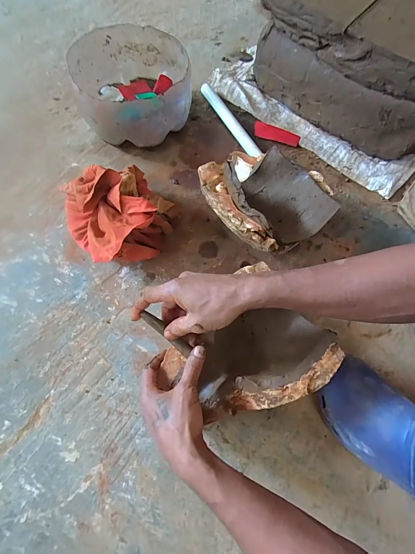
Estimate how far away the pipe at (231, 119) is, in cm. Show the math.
Edge pixels: (202, 85), (257, 157)
Actual span ≈ 21.4 cm
Apparent span = sqrt((257 - 202)^2 + (157 - 85)^2) = 91 px
Focal length ≈ 290 px
Distance = focal length * actual span / apparent span = 290 * 21.4 / 91 = 68.2 cm
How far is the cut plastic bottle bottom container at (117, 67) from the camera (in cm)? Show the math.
Edge pixels: (69, 75), (191, 75)
Actual span ≈ 26.6 cm
Apparent span = 191 - 69 = 122 px
Distance = focal length * actual span / apparent span = 290 * 26.6 / 122 = 63.2 cm
